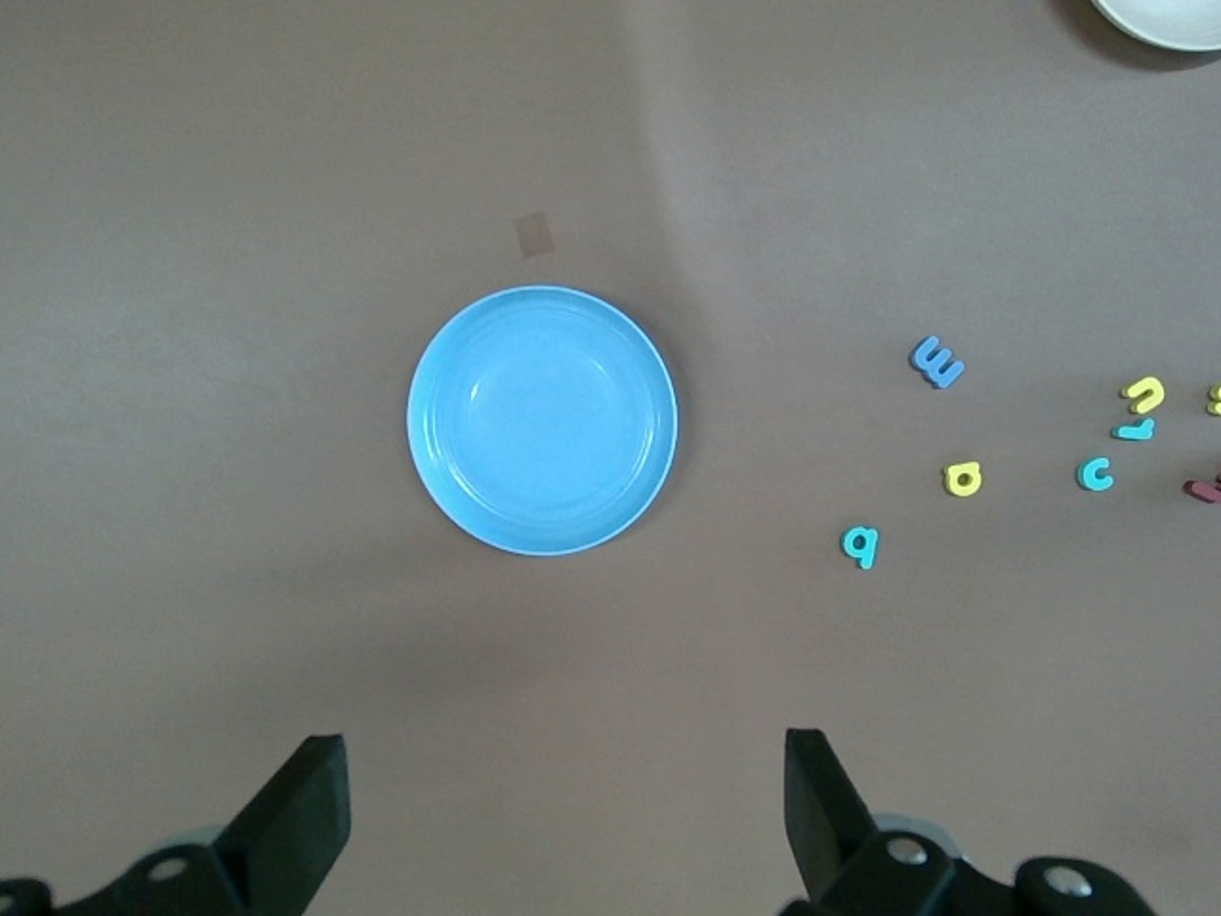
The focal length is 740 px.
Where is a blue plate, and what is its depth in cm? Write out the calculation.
Pixel: (540, 405)
Edges: (407, 420), (676, 420)
Apparent size = 676 - 407 = 269 px
Actual size: about 19.7 cm
Distance from the camera = focal length * actual size / apparent size = 740 * 19.7 / 269 = 54.2 cm
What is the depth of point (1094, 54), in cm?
52.3
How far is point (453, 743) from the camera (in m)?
0.601
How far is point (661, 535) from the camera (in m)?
0.575
